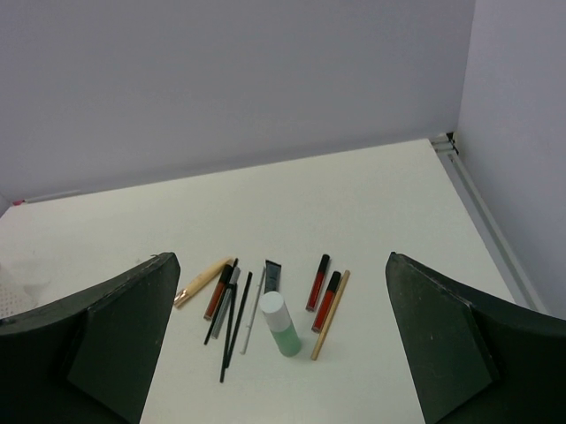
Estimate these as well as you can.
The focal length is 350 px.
How far is the spot at pixel [323, 197] from where the picture was taken? Report lengths in mm. A rough figure will do.
694 millimetres
How far is the spot at pixel [378, 181] from where the picture was taken? Report lengths in mm. A rough figure will do.
694 millimetres
How far is the spot at pixel [229, 57] from where the picture was taken? Report lengths in mm. A rough figure will do.
681 millimetres
How far is the spot at pixel [449, 155] from where the picture was taken? Report lengths in mm. A rough figure will do.
739 millimetres
How far is the spot at pixel [421, 97] from where the picture was taken? Report lengths in mm. A rough figure will do.
730 millimetres
How far is the spot at pixel [378, 247] from where the picture was taken? Report lengths in mm. A rough figure will do.
576 millimetres
Give the depth of the spot at pixel [340, 256] relative to the camera. Report lengths in mm. A rough figure will do.
580 millimetres
